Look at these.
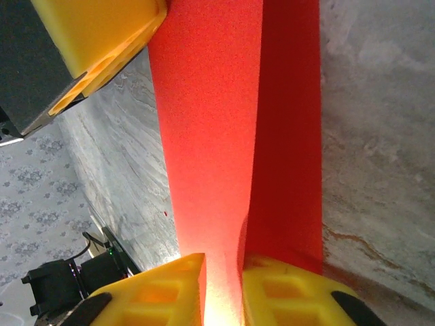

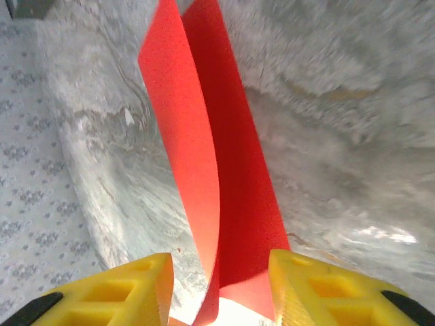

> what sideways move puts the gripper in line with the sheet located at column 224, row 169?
Right 0.003 m.
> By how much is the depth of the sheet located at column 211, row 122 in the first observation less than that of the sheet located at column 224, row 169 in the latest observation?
0.047 m.
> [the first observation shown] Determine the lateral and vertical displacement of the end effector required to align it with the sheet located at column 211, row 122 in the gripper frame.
Left 0.004 m, then up 0.040 m.
